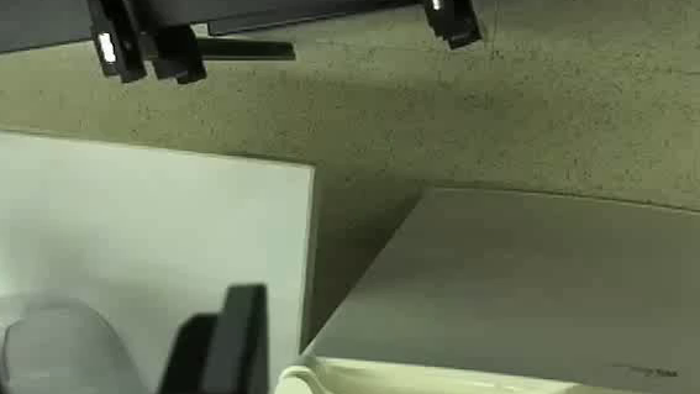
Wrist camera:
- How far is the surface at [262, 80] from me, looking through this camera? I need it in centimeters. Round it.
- around 150 cm
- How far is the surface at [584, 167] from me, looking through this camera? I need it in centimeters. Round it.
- around 141 cm
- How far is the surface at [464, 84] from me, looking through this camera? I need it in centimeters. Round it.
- around 143 cm
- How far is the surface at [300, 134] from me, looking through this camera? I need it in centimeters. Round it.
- around 150 cm
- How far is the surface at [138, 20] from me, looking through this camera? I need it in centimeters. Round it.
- around 61 cm
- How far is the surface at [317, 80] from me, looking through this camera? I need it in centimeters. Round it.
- around 148 cm
